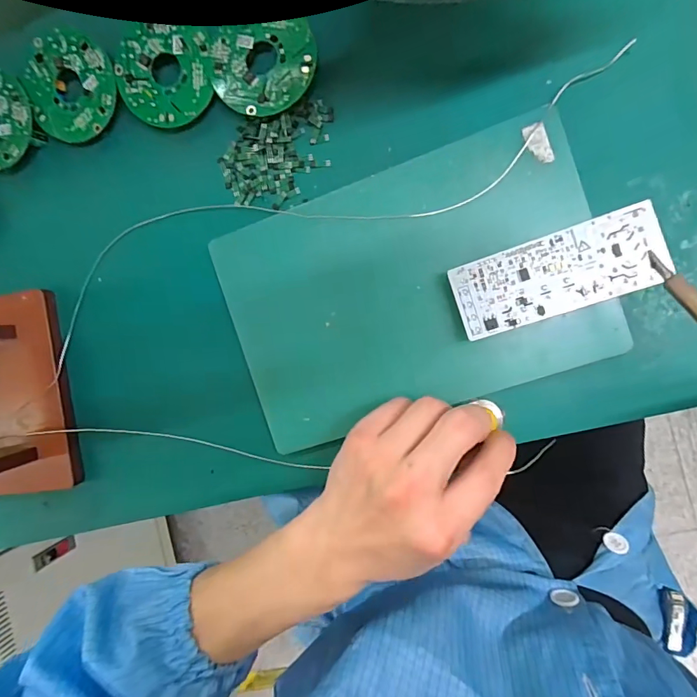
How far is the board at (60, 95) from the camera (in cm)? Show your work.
Edges: (69, 30), (69, 144)
True size ≈ 7.2 cm
Size in pixels = 144 − 30 = 114 px
Focal length ≈ 430 px
Depth = focal length × true size ÷ size in pixels = 430 × 7.2 ÷ 114 = 27.2 cm
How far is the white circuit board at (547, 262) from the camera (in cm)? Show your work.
Edges: (457, 308), (664, 238)
True size ≈ 11.7 cm
Size in pixels = √((664 − 457)² + (308 − 238)²) = 219 px
Depth = focal length × true size ÷ size in pixels = 430 × 11.7 ÷ 219 = 23.0 cm
